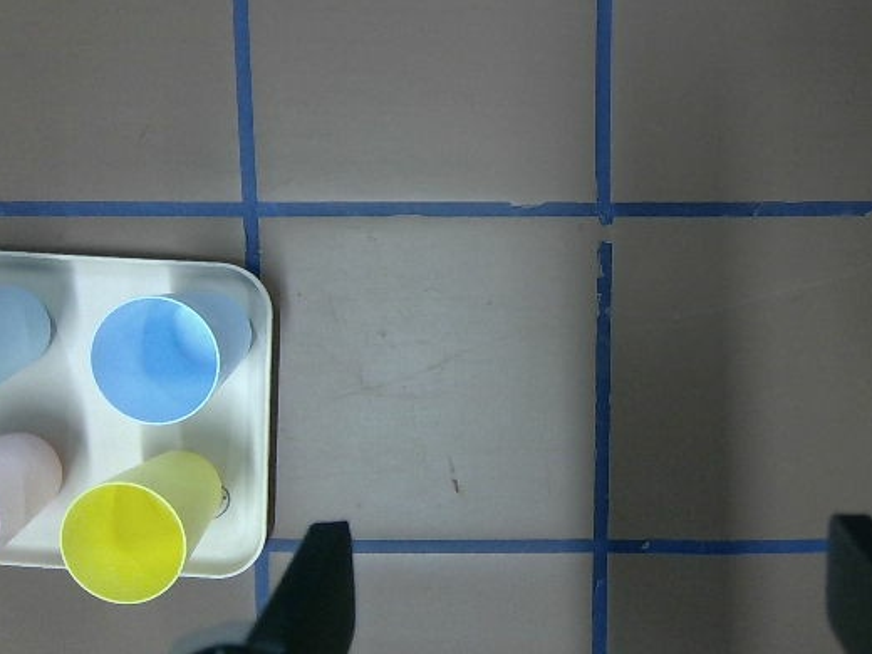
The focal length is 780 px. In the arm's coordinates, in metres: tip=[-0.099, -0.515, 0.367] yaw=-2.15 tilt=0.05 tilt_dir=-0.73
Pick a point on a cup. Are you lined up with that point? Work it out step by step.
Cup: at (165, 351)
Spot straight below the gripper: (545, 303)
Gap right in the image ≈ -0.249 m
Gap up in the image ≈ -0.023 m
Image right, in the arm's axes = (cos(yaw), sin(yaw)) = (cos(-2.15), sin(-2.15)) = (-0.547, -0.837)
Image up, in the arm's axes = (-sin(yaw), cos(yaw)) = (0.837, -0.547)
Move = gap right × image right + gap up × image up = -0.249 × (-0.547, -0.837) + (-0.023) × (0.837, -0.547) = (0.117, 0.221) m
Target = tip + move = (-0.099, -0.515) + (0.117, 0.221) = (0.018, -0.294) m
Distance to move = √(0.117² + 0.221²) = 0.250 m
Lined up (within 0.02 m)? 0.250 ≥ 0.02, so no
